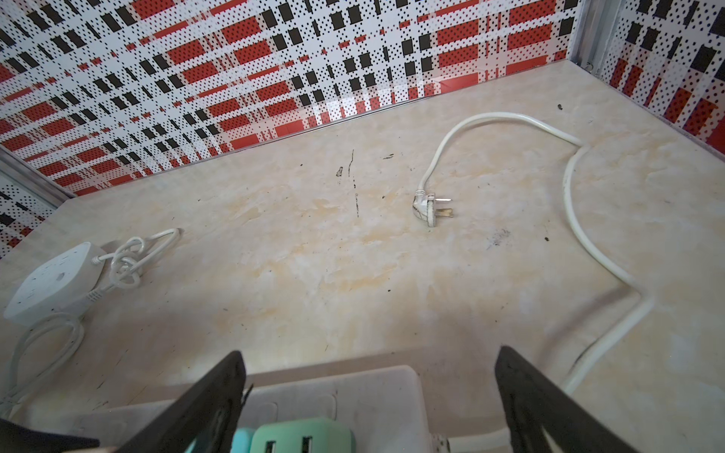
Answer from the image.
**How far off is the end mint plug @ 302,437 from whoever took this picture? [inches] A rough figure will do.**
roughly 5 in

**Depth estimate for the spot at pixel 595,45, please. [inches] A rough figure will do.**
roughly 16 in

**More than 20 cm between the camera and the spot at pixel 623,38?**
yes

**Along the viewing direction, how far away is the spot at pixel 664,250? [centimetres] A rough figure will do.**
roughly 20 cm

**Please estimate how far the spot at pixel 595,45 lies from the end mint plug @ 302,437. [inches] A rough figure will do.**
roughly 25 in

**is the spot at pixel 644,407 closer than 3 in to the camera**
no

